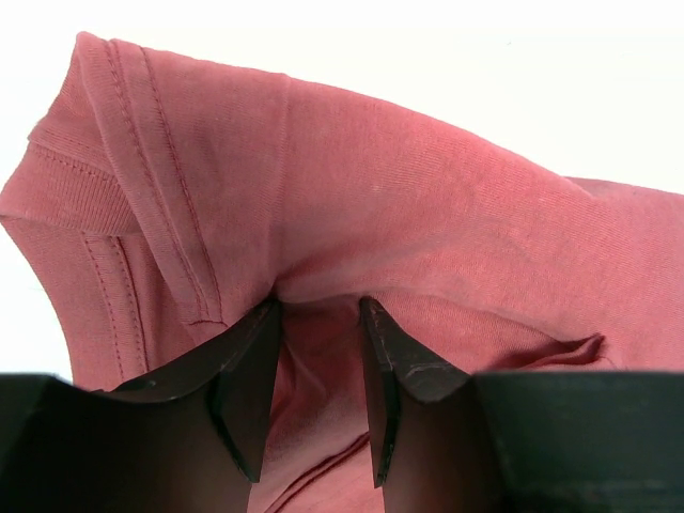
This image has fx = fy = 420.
### does pixel (231, 61) sit closer to the lens than pixel (218, 453) does
Answer yes or no.
No

### Give me the depth of pixel (398, 22). A rough figure will do. Tell me briefly.
In camera coordinates, pixel (398, 22) has a depth of 13 centimetres.

### In this picture, how far from the camera is pixel (160, 58)? A rough figure will do. Tell me briefly.
The camera's distance to pixel (160, 58) comes out to 10 centimetres.

### Pixel (487, 166) vs pixel (547, 159), which is nearer the lens? Answer in a sentence.
Comparing how far pixel (487, 166) and pixel (547, 159) are from the camera, the nearer is pixel (487, 166).

### Pixel (506, 366) is how far from the camera? A rough figure will do. Tell me briefly.
The photo places pixel (506, 366) at a depth of 16 centimetres.

### How far are pixel (487, 166) and pixel (398, 22) from each other? A rough figure will do. Answer in a sentence.
Measured in 3D, the distance from pixel (487, 166) to pixel (398, 22) is 5 centimetres.

